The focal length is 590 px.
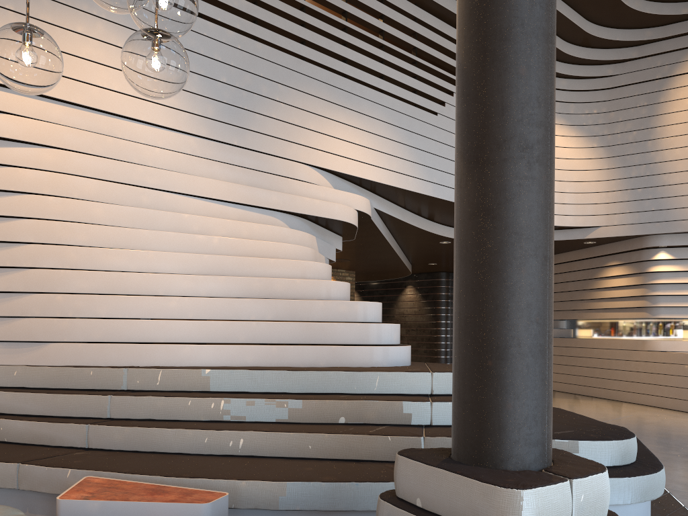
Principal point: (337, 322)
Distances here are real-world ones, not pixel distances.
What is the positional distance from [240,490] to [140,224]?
98.3 inches

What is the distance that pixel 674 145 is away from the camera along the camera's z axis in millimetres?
8815

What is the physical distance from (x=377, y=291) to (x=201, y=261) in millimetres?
12144

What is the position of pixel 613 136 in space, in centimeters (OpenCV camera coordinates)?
(433, -290, 928)

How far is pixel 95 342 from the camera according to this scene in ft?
15.2

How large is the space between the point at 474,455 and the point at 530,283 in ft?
2.16

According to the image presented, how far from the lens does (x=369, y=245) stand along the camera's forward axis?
936cm

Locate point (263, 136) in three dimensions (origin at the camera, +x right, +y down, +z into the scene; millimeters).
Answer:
(-702, -1773, 5665)

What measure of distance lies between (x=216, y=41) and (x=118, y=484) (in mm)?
4006

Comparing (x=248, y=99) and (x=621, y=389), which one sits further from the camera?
(x=621, y=389)

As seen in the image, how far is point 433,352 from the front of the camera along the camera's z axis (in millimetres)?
15240

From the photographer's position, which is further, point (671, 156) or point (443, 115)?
point (671, 156)

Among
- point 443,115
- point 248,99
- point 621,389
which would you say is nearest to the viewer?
point 248,99

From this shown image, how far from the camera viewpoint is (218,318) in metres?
4.60

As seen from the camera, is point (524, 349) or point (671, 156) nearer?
point (524, 349)

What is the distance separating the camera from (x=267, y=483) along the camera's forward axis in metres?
3.26

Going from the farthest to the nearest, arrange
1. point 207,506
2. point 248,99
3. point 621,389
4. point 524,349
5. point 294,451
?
point 621,389
point 248,99
point 294,451
point 207,506
point 524,349

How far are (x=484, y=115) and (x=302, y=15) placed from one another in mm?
4570

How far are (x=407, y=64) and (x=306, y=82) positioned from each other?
1705mm

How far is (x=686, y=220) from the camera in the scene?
8.78m

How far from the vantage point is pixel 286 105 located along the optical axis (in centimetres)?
585

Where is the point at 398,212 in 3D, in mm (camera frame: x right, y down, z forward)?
(833, -1478, 8002)

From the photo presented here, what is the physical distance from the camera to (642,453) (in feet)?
13.4
